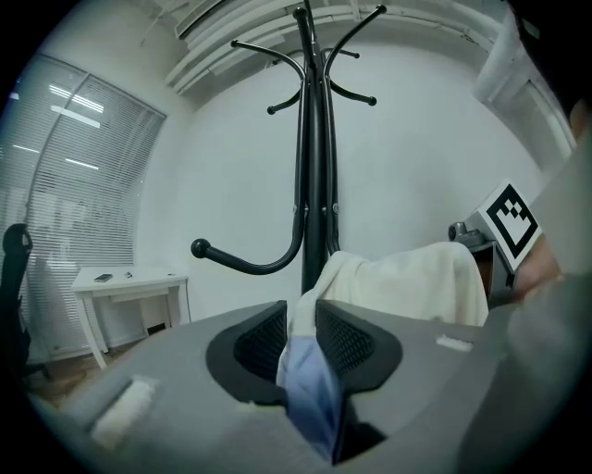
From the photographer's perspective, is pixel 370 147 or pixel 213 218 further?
pixel 213 218

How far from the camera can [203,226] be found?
0.87 metres

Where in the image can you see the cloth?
(306, 389)

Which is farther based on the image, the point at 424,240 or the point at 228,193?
the point at 228,193

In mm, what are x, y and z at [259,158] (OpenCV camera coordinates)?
(-210, -428, 729)

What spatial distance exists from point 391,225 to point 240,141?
3.293ft

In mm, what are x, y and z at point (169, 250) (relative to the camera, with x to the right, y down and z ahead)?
(-1197, 158, 1055)

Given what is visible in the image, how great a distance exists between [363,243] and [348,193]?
20.7cm

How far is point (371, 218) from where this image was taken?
0.50 meters

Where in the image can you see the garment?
[406,278]

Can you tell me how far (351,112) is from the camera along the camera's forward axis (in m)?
0.55

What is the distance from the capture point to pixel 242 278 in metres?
0.70

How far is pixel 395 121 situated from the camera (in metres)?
0.47

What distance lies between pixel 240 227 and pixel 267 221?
0.18m

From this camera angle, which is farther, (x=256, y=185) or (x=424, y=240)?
(x=256, y=185)

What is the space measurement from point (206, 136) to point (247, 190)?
2.894ft

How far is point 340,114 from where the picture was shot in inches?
22.47

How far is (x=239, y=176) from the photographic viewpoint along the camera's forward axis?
0.78 metres

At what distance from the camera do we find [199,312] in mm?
844
